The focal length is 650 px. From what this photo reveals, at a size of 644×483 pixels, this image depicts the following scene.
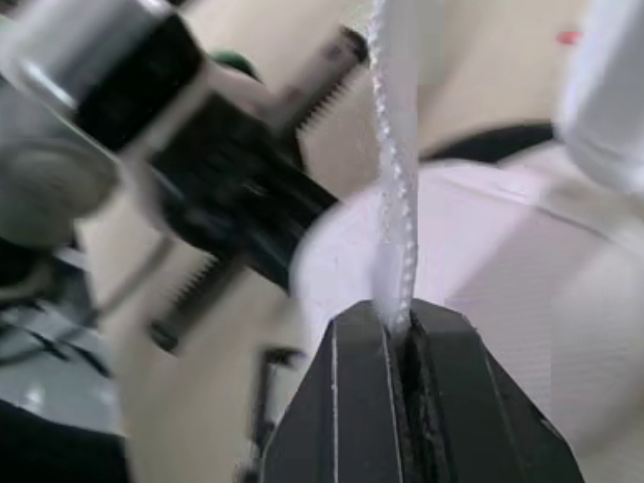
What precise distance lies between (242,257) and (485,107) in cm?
10.1

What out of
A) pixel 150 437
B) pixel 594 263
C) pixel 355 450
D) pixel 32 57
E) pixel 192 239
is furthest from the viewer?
pixel 150 437

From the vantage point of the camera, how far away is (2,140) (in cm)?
27.5

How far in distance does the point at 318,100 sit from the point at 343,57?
0.056 ft

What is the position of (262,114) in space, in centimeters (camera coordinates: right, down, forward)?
(-2.0, -4.2, 21.9)

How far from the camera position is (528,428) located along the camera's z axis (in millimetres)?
65

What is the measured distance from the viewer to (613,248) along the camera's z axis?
0.129 meters

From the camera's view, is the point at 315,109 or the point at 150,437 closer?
the point at 315,109

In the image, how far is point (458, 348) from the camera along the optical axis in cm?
7.5

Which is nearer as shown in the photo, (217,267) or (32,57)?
(32,57)

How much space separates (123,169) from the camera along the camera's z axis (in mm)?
220

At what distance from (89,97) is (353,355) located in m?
0.132

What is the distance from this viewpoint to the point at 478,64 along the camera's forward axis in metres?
0.247

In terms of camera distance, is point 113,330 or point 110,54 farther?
point 113,330

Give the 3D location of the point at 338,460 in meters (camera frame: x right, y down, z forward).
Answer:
(0.002, 0.021, 0.061)

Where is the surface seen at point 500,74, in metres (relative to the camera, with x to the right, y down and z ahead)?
(0.064, -0.060, 0.235)

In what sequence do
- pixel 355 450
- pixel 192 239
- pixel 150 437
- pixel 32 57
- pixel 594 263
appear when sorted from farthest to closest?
pixel 150 437 > pixel 192 239 > pixel 32 57 > pixel 594 263 > pixel 355 450

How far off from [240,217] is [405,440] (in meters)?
0.153

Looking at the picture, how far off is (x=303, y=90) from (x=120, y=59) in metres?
0.066

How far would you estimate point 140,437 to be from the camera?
0.320m

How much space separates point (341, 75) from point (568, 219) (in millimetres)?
110

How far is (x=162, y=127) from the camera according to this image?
8.29 inches

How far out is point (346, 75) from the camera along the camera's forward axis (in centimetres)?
22.2
